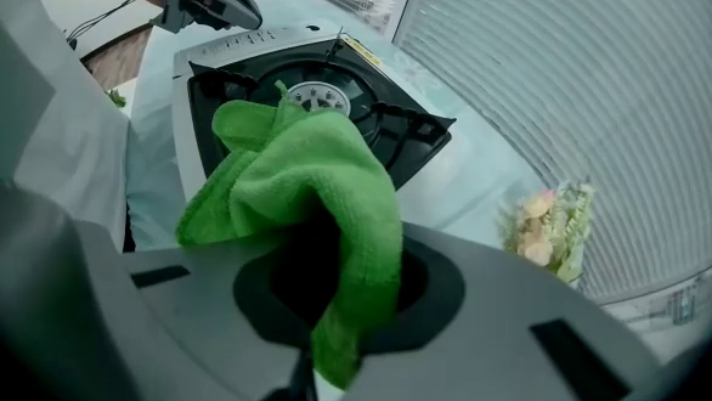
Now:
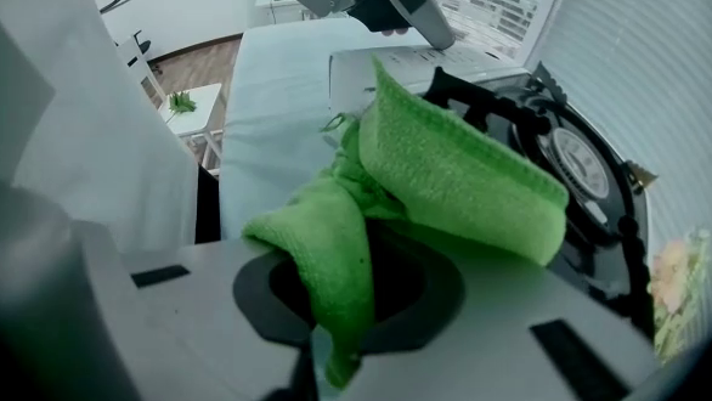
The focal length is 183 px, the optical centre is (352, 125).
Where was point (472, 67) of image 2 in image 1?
[264, 44]
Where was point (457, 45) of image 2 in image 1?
[276, 27]
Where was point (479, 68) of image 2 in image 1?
[270, 45]
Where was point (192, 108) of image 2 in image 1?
[122, 104]
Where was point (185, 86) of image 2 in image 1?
[116, 82]
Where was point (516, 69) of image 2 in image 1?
[322, 38]
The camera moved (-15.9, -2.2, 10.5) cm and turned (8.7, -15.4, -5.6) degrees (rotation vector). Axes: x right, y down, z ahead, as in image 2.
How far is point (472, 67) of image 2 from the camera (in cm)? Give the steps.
Match in image 1: (264, 44)
Lens distortion: too large to triangulate
Depth by eye: about 15.4 cm
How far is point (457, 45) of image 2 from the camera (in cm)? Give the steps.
Match in image 1: (276, 27)
Lens distortion: too large to triangulate
Depth by eye: about 19.7 cm
